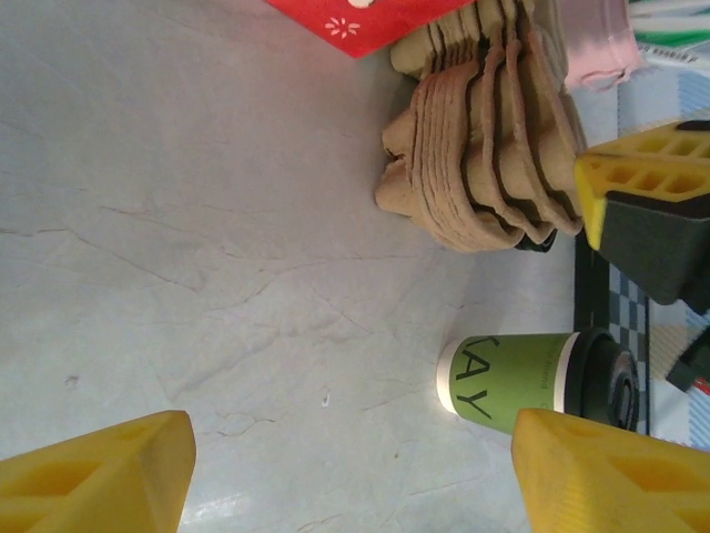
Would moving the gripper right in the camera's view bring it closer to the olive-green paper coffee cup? yes
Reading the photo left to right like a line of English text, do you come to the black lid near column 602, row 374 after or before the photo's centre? after
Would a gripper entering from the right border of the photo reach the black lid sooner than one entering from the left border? yes
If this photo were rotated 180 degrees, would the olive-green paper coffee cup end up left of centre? yes
